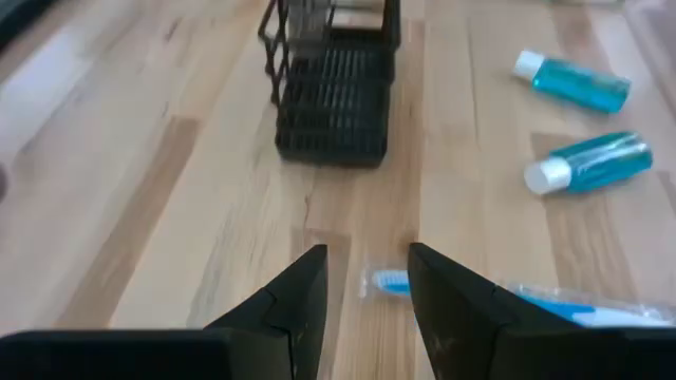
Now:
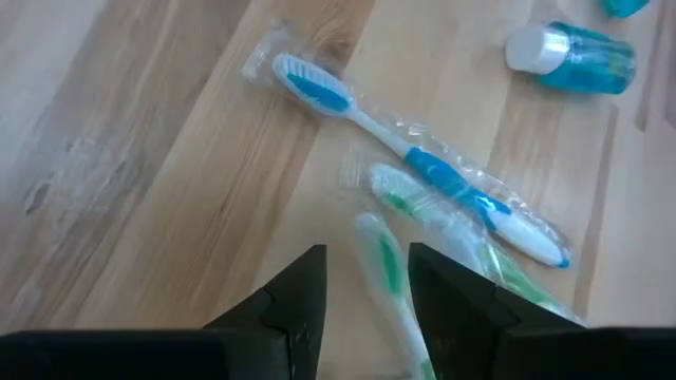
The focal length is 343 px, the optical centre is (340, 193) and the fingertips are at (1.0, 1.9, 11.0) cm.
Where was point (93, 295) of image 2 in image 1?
out of view
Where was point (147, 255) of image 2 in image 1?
out of view
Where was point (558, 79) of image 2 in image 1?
[580, 185]
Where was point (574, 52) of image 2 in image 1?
[578, 165]
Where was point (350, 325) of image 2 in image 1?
out of view
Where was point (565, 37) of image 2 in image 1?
[563, 161]
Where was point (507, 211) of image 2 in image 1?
[591, 310]
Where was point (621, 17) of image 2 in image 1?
[615, 111]
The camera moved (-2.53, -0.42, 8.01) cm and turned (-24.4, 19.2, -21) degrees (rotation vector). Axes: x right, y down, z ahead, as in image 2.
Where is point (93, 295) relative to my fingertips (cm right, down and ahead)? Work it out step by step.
In image 1: out of view, so can't triangulate
Depth by eye ≈ 9.9 cm
Right of the camera = (x − centre x) × depth / focal length = (93 − 340) × 9.9 / 343 = -7.1 cm
Down from the camera = (y − centre y) × depth / focal length = (295 − 193) × 9.9 / 343 = 2.9 cm
From the fingertips = (right, down, depth) − fingertips = (-7.1, 2.9, 9.9) − (1.0, 1.9, 11.0) = (-8.1, 1.0, -1.1) cm
Is that point where the fingertips would close? no
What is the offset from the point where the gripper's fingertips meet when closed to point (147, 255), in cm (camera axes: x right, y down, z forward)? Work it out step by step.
In image 1: out of view, so can't triangulate
Depth by eye ≈ 10.6 cm
Right of the camera = (x − centre x) × depth / focal length = (147 − 340) × 10.6 / 343 = -6.0 cm
Down from the camera = (y − centre y) × depth / focal length = (255 − 193) × 10.6 / 343 = 1.9 cm
From the fingertips = (right, down, depth) − fingertips = (-6.0, 1.9, 10.6) − (1.0, 1.9, 11.0) = (-7.0, 0.0, -0.4) cm
Is that point where the fingertips would close? no
